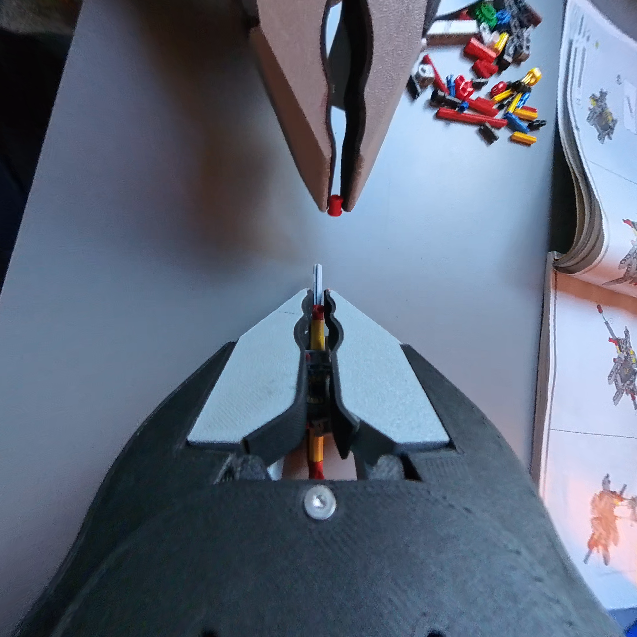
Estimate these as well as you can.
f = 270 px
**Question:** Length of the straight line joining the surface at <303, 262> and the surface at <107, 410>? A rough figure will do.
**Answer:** About 13 cm.

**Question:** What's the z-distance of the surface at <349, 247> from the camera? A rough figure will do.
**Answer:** About 17 cm.

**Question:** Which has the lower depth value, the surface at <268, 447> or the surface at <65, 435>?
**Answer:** The surface at <268, 447>.

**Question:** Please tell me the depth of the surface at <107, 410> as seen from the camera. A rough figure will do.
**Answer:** About 13 cm.

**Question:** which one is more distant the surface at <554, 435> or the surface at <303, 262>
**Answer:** The surface at <554, 435>.

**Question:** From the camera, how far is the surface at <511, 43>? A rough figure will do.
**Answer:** About 21 cm.

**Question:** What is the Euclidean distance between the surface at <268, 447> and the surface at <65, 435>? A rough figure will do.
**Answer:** About 12 cm.

